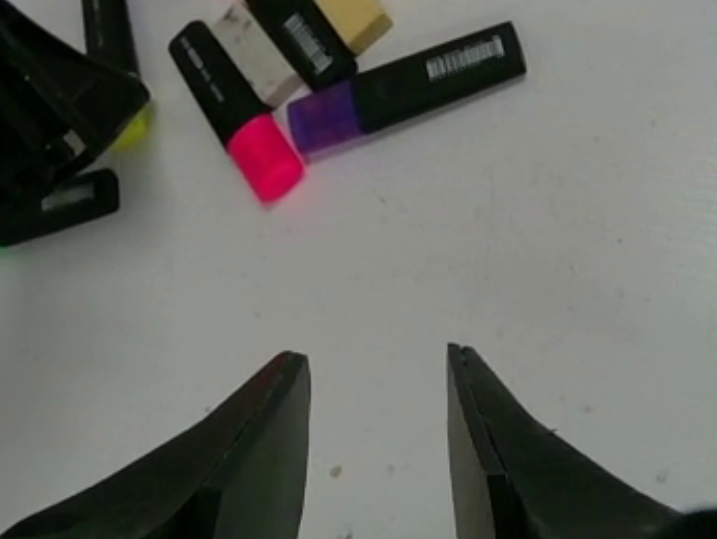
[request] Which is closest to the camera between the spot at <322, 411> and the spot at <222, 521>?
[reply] spot at <222, 521>
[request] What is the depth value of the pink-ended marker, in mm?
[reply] 376
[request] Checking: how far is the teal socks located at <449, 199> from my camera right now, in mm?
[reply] not in view
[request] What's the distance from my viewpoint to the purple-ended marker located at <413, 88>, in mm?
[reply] 338
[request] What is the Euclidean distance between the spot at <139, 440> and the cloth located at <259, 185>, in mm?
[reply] cloth not found
